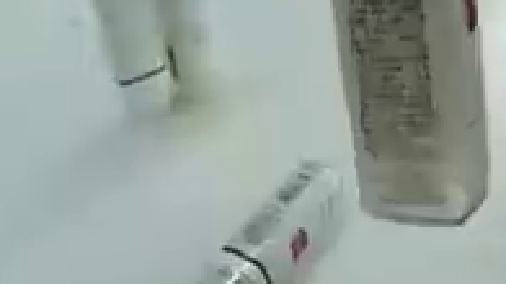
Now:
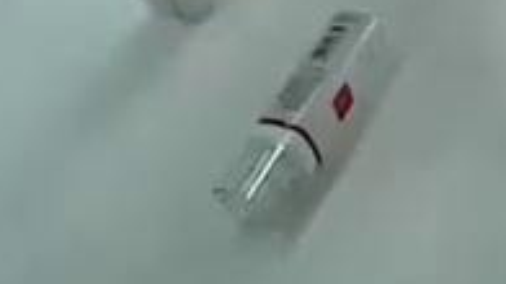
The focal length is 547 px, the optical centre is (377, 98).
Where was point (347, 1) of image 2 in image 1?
[313, 150]
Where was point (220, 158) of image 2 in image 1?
[179, 273]
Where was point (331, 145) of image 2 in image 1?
[283, 283]
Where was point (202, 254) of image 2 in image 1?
out of view
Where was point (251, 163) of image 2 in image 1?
out of view
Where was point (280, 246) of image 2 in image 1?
out of view
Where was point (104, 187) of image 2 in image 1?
[62, 271]
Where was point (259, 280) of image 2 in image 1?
out of view
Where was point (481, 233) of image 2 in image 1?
out of view
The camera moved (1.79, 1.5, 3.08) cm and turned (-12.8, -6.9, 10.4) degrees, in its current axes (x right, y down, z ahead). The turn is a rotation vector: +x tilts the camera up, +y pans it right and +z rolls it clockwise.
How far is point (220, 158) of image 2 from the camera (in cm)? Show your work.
Same point in image 1: (179, 273)
Lens distortion: too large to triangulate
Depth: about 26.1 cm
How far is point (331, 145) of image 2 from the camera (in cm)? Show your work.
Same point in image 1: (283, 283)
Lens distortion: too large to triangulate
Depth: about 24.7 cm
